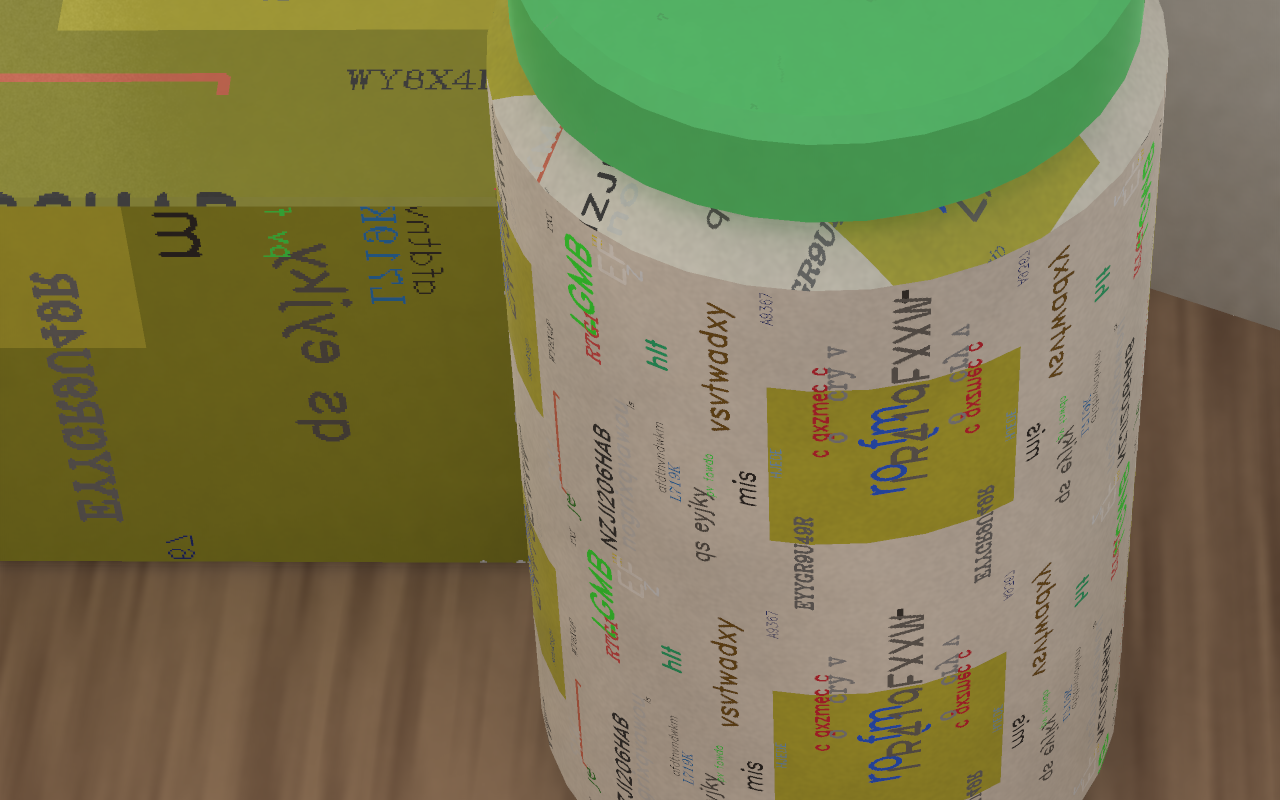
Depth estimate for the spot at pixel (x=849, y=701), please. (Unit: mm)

~478 millimeters

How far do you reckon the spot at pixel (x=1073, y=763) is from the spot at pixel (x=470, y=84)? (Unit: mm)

~111 millimeters

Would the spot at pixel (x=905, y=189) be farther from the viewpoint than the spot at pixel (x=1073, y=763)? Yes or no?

No

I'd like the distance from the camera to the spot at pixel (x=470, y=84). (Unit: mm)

~518 millimeters

